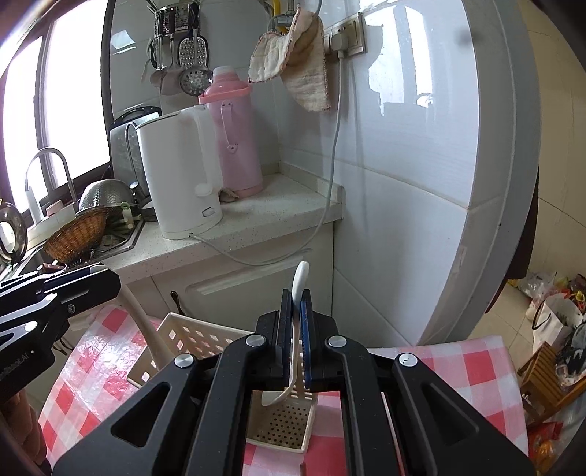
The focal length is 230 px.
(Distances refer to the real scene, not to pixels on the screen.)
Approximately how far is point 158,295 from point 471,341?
63.5 cm

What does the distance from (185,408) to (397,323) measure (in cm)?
45.9

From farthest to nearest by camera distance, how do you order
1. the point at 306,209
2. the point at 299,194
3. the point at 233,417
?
1. the point at 299,194
2. the point at 306,209
3. the point at 233,417

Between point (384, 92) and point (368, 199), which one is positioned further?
point (368, 199)

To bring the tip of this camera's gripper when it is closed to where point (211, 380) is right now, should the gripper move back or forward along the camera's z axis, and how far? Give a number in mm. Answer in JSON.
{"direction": "back", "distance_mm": 65}

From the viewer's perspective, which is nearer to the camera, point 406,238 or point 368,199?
point 406,238

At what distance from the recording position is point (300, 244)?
52.7cm

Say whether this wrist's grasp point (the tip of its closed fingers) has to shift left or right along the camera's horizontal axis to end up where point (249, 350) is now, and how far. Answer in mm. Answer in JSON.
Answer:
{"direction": "left", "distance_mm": 17}

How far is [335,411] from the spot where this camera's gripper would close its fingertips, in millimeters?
198

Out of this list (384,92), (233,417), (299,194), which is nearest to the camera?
(233,417)

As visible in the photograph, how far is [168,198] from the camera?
383mm

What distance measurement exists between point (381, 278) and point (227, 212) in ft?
1.219

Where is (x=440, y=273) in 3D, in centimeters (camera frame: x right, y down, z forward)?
(22.1, 4.7, 28.9)

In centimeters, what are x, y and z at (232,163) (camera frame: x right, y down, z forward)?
(-15.5, -19.8, 53.3)

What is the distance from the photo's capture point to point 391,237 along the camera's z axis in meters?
0.377

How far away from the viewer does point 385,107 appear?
0.941 feet

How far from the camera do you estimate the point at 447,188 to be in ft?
0.794

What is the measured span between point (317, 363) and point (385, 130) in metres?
0.352

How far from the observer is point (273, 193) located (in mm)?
595

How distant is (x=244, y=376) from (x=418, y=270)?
350 millimetres

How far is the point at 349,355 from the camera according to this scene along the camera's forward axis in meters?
0.072

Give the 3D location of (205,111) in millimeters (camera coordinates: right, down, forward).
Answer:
(-148, -218, 311)

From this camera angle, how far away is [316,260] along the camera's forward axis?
58.6 cm

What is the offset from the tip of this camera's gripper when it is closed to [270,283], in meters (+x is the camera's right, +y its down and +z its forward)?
(-0.059, 0.067, 0.425)

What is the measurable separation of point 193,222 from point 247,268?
16.6 centimetres

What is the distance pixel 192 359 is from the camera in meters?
0.067

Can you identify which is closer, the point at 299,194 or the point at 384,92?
the point at 384,92
